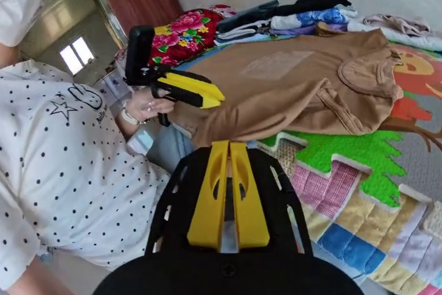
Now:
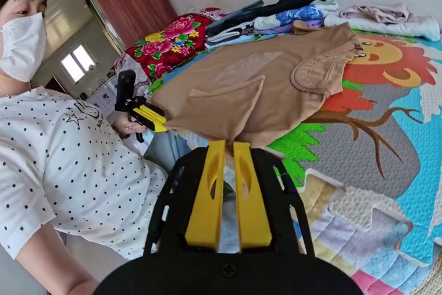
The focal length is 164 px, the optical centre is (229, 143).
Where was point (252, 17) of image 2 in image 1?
[269, 15]
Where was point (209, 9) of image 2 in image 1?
[219, 6]
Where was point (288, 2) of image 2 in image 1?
[309, 3]
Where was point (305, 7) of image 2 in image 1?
[329, 10]
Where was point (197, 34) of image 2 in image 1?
[207, 29]
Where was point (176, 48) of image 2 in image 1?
[184, 42]
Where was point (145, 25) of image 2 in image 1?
[150, 19]
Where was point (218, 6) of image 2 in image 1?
[228, 4]
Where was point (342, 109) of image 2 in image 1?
[408, 118]
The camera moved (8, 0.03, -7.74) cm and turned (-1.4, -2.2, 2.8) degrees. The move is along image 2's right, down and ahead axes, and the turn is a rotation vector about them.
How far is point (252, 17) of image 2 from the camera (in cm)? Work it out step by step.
In image 1: (269, 15)
Lens distortion: too large to triangulate
Depth ≈ 81.5 cm
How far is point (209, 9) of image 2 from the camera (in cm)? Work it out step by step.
In image 1: (219, 6)
Lens distortion: too large to triangulate
Depth ≈ 113.6 cm
